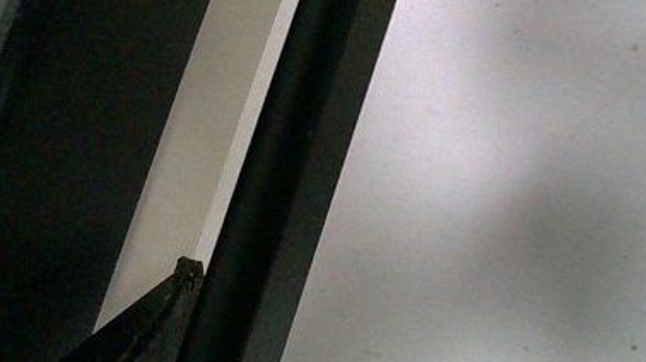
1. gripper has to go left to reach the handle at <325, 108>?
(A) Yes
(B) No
A
